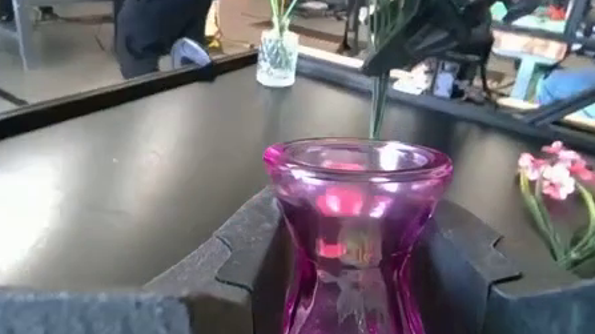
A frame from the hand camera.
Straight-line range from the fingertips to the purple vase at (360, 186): 0.031 m.
